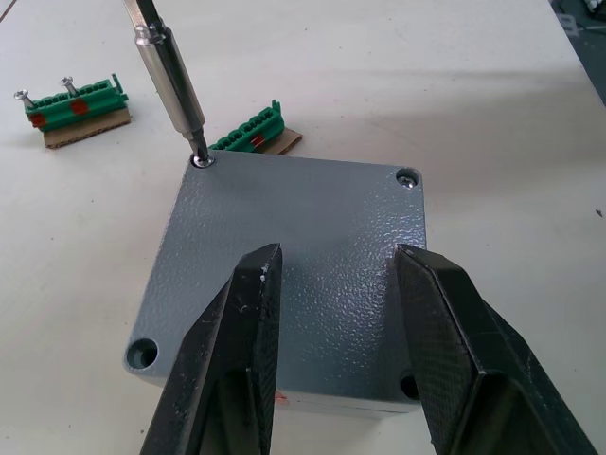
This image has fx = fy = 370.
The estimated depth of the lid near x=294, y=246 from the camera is 4.2 in.
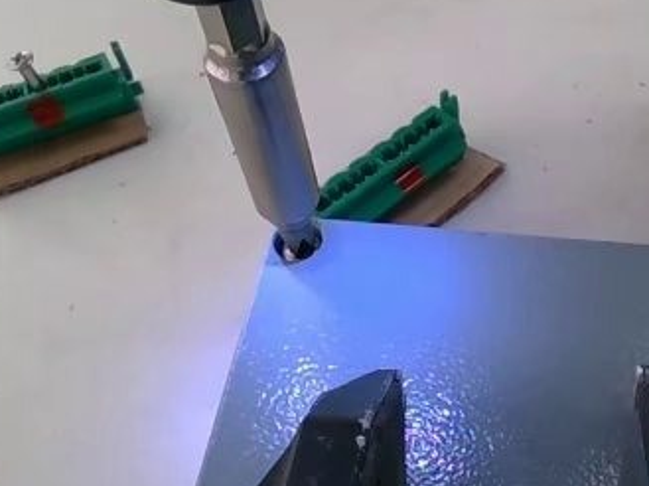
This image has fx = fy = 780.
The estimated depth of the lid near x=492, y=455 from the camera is 3.9 in.
